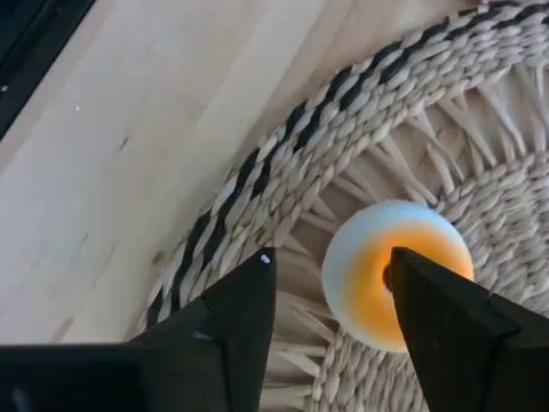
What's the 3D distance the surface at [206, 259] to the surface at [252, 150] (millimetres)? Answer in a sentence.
A straight line from the surface at [206, 259] to the surface at [252, 150] would be 40 mm long.
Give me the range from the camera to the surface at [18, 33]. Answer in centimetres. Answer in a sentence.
In this image, the depth of the surface at [18, 33] is roughly 13.0 cm.
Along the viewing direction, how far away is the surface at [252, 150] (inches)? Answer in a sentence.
From the lens, the surface at [252, 150] is about 5.1 in away.
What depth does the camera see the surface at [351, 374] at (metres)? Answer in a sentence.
Looking through the camera, the surface at [351, 374] is about 0.132 m away.
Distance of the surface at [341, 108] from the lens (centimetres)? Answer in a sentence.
Along the camera's viewing axis, the surface at [341, 108] is 13.1 cm out.
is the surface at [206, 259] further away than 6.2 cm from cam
Yes
